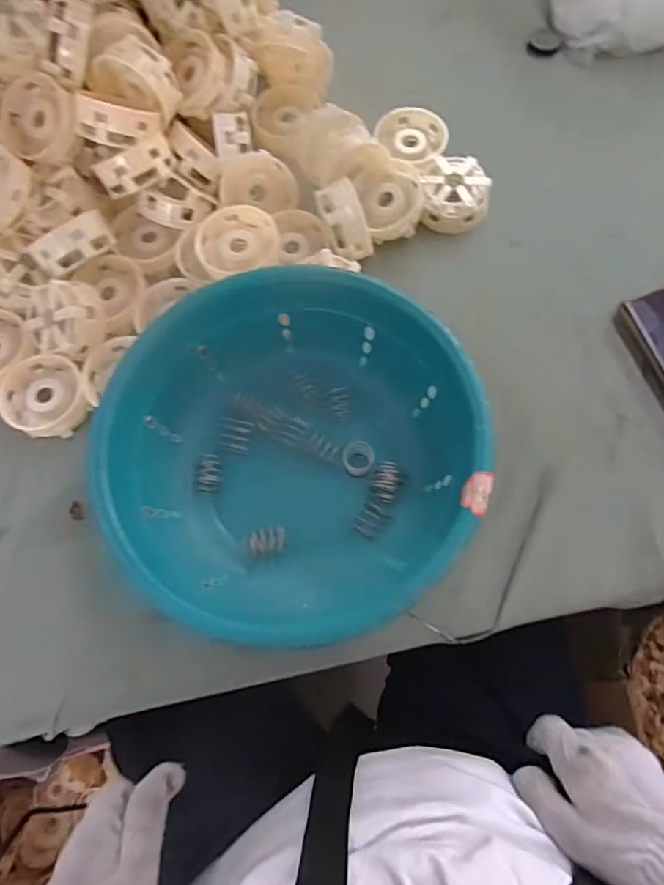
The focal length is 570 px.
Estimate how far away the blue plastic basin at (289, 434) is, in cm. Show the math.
Edge pixels: (88, 456), (493, 456)
True span ≈ 30.2 cm
Apparent span = 493 − 88 = 405 px
Distance from the camera = focal length × true span ÷ apparent span = 570 × 30.2 ÷ 405 = 42.5 cm
